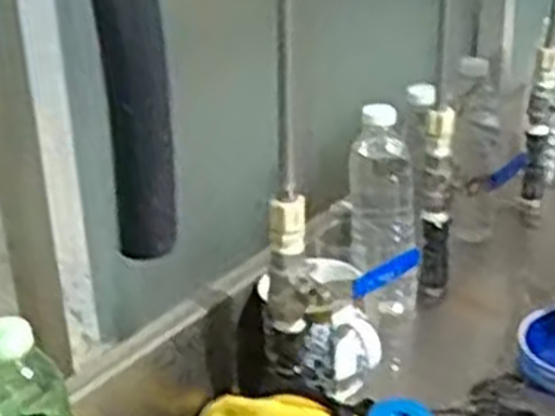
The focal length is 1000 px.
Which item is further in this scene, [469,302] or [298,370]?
[469,302]

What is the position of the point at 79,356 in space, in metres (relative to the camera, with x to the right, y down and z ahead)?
(-0.162, 0.122, 0.841)

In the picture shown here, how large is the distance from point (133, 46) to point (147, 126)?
0.086 ft

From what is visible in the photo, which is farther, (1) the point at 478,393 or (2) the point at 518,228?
(2) the point at 518,228

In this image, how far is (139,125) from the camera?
322mm

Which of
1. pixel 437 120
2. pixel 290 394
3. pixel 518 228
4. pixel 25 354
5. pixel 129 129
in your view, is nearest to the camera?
pixel 129 129

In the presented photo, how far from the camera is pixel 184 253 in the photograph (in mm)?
903

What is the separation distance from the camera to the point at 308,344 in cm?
82.1

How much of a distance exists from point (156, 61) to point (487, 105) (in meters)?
0.785

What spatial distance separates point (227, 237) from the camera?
982 mm

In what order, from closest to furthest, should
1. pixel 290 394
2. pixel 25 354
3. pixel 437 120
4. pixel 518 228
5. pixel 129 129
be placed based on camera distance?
pixel 129 129 → pixel 25 354 → pixel 290 394 → pixel 437 120 → pixel 518 228

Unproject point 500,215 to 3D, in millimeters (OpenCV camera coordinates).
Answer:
(250, 8, 1097)

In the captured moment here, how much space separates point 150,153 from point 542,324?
2.227 ft

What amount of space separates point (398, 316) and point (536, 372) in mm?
166

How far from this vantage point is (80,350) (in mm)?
841

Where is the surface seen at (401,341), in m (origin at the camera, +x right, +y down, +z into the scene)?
(0.125, 0.134, 0.992)

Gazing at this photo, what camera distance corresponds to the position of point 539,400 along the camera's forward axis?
0.844 metres

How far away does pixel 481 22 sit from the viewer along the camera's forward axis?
1.271 meters

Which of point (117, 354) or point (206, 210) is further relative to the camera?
point (206, 210)

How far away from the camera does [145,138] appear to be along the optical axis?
0.324 meters

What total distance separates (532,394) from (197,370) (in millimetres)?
289

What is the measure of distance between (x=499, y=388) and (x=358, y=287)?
0.174m

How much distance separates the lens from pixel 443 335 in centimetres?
99.2
